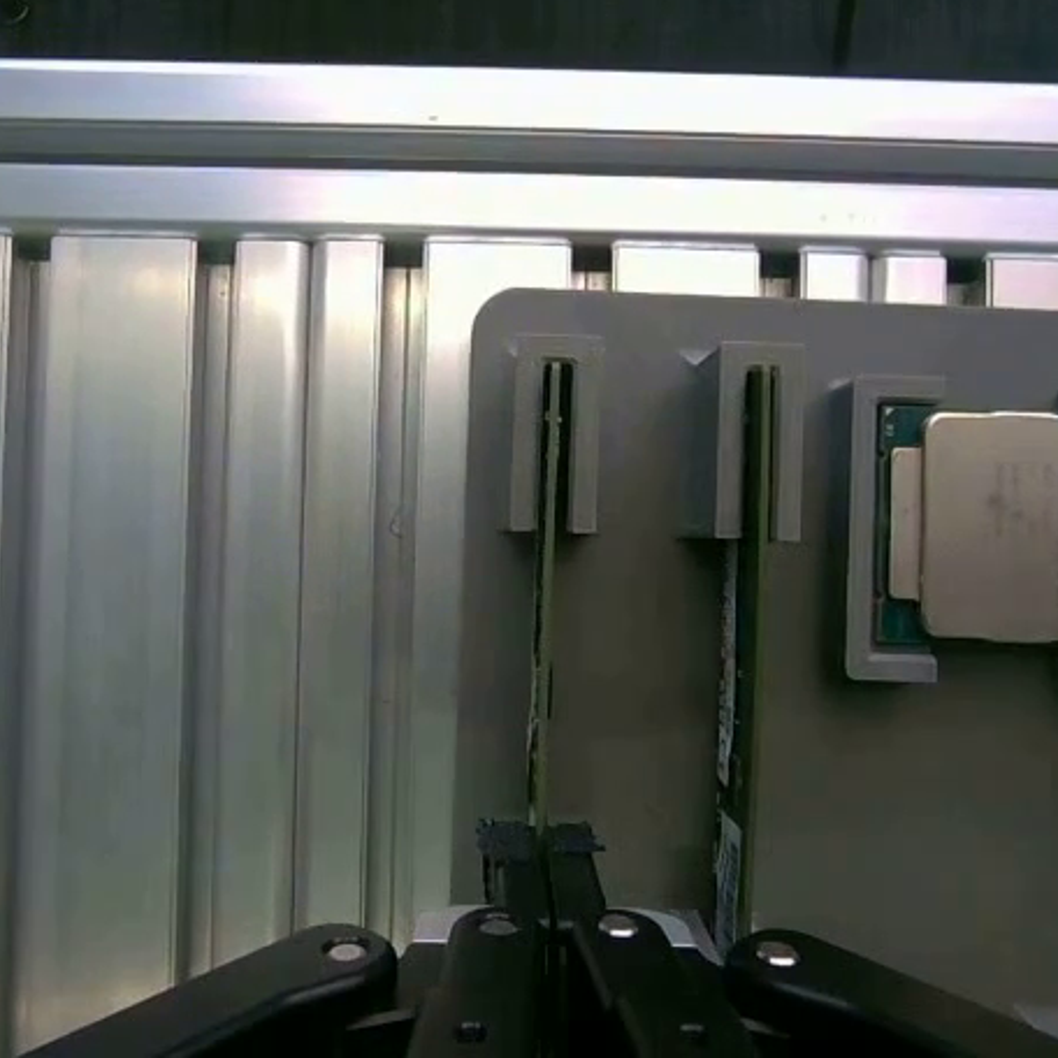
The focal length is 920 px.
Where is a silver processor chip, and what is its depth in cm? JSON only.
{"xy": [1022, 488], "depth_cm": 17.0}
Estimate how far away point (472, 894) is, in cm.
18.5
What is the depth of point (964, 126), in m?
0.19
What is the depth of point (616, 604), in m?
0.18
